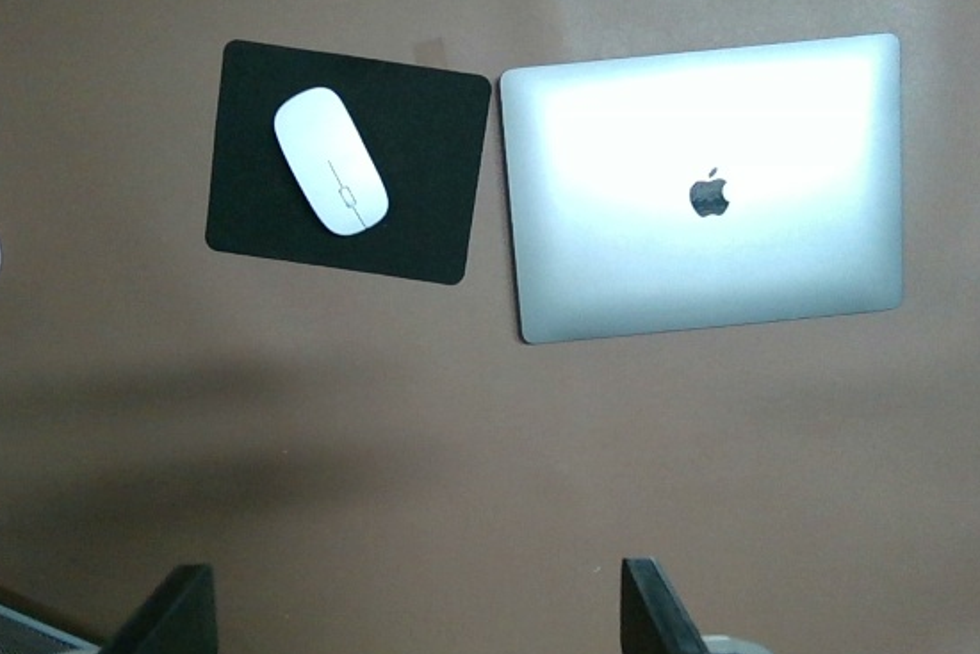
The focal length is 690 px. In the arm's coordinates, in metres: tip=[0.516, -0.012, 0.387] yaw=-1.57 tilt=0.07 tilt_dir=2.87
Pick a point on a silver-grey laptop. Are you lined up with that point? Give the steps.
Silver-grey laptop: at (718, 188)
Where the gripper would land: (461, 317)
Gap right in the picture ≈ 0.200 m
Gap up in the picture ≈ 0.098 m
Picture right, in the arm's axes = (cos(yaw), sin(yaw)) = (cos(-1.57), sin(-1.57)) = (0.001, -1.000)
Picture up, in the arm's axes = (-sin(yaw), cos(yaw)) = (1.000, 0.001)
Move = gap right * picture right + gap up * picture up = 0.200 * (0.001, -1.000) + 0.098 * (1.000, 0.001) = (0.098, -0.200) m
Target = tip + move = (0.516, -0.012) + (0.098, -0.200) = (0.614, -0.212) m
Length of the move = sqrt(0.098^2 + (-0.200)^2) = 0.223 m
Lined up (within 0.02 m)? 0.223 >= 0.02, so no
